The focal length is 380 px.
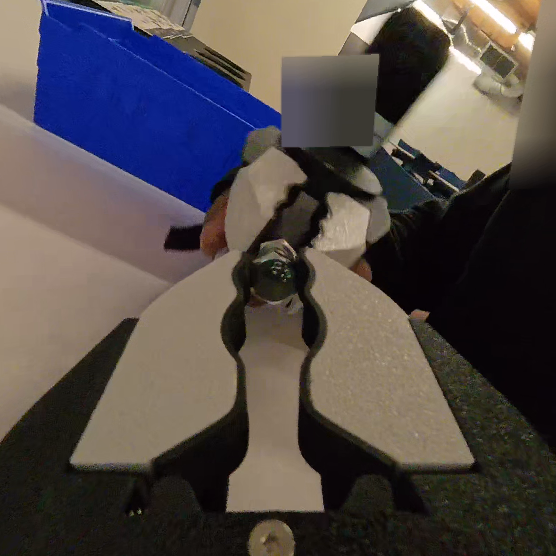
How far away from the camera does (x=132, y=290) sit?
0.247 meters

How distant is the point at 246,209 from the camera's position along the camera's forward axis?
0.530ft

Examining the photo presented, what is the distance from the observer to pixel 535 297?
0.288 m

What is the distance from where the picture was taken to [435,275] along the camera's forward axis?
0.421 metres

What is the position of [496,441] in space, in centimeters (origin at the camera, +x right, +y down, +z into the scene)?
(3.9, 2.9, 6.7)

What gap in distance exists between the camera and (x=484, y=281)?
13.37 inches

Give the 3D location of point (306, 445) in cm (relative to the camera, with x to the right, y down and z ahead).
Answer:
(0.6, 3.5, 7.7)

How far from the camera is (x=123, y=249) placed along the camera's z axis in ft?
0.906

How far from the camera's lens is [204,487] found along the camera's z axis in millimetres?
71

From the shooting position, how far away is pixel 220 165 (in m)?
0.367

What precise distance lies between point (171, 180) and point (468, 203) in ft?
1.010

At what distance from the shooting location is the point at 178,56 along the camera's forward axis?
1.613ft

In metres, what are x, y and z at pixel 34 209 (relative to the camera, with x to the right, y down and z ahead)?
(-0.166, -0.047, 0.260)
